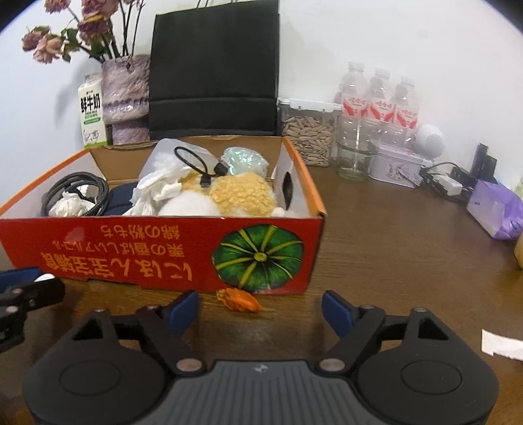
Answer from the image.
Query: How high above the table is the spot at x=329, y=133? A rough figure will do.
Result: ~7cm
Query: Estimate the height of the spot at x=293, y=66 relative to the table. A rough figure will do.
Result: ~20cm
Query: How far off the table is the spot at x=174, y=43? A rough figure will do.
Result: ~24cm
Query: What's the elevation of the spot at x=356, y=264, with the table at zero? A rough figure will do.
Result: ~0cm
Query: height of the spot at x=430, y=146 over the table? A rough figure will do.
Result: ~8cm
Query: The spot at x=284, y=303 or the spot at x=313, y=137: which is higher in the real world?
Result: the spot at x=313, y=137
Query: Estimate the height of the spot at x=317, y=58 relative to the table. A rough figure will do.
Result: ~22cm
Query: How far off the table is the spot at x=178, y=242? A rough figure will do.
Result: ~5cm
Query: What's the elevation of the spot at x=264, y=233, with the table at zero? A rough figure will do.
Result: ~6cm
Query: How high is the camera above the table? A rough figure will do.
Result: ~14cm
